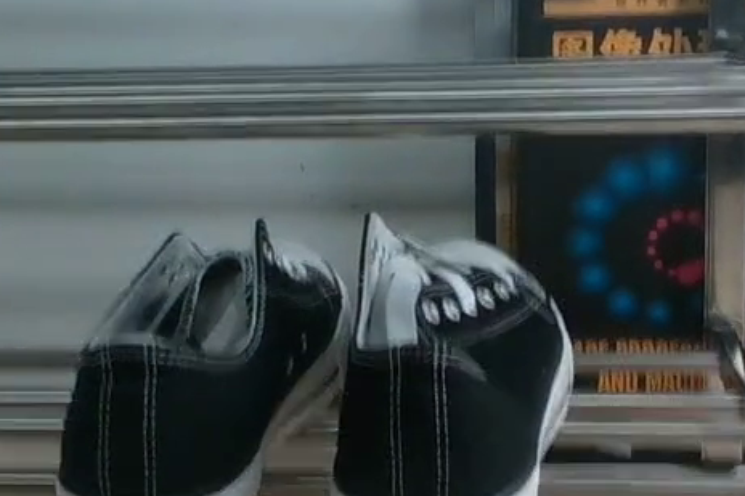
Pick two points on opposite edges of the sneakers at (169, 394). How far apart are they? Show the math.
Physical size ~ 7.5 cm
Endpoints: (83, 345), (269, 450)
Apparent size = sqrt((269 - 83)**2 + (450 - 345)**2) = 214 px
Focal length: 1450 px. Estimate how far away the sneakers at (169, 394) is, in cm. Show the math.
Distance from the camera = focal length * physical size / apparent size = 1450 * 7.5 / 214 = 50.8 cm
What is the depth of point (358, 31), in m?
0.78
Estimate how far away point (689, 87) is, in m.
0.60
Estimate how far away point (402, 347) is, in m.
0.48
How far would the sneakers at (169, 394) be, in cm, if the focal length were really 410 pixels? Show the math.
Distance from the camera = focal length * physical size / apparent size = 410 * 7.5 / 214 = 14.4 cm
